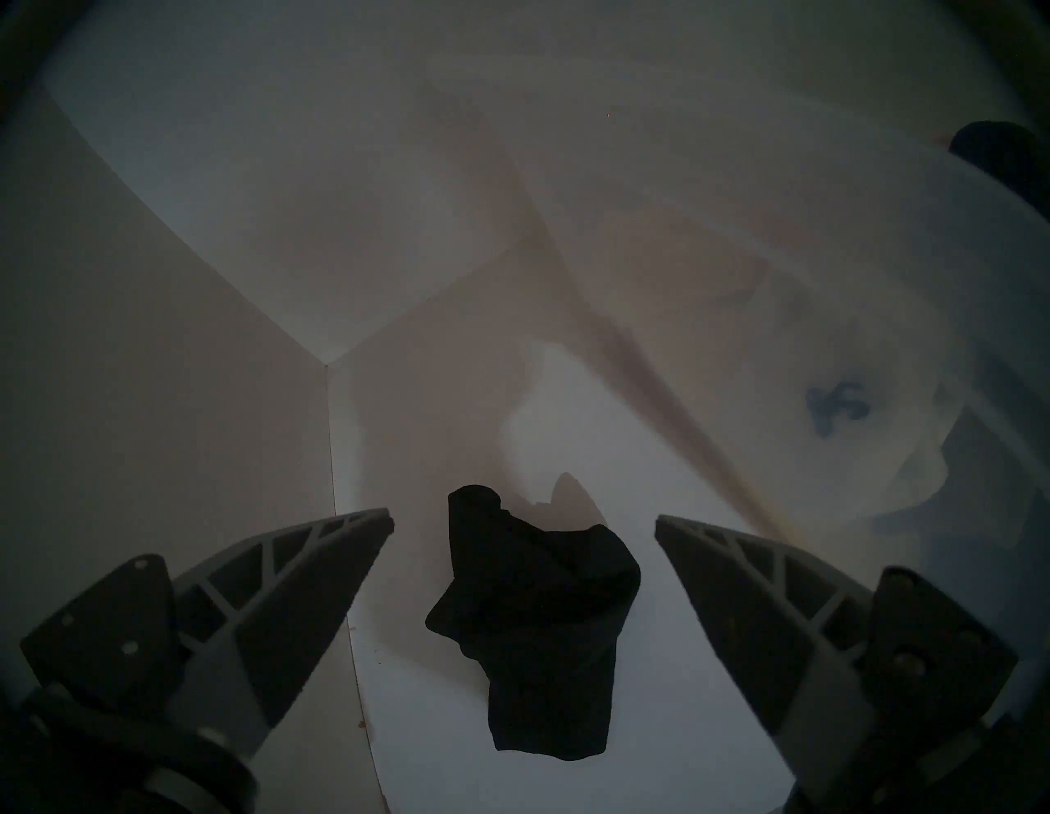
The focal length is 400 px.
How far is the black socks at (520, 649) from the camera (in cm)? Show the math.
True size ≈ 12.9 cm
Endpoints: (499, 749), (546, 530)
Size in the image = √((546 − 499)² + (749 − 530)²) = 224 px
Depth = focal length × true size ÷ size in the image = 400 × 12.9 ÷ 224 = 23.0 cm
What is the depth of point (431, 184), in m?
0.375
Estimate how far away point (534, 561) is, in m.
0.224
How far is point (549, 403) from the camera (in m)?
0.318
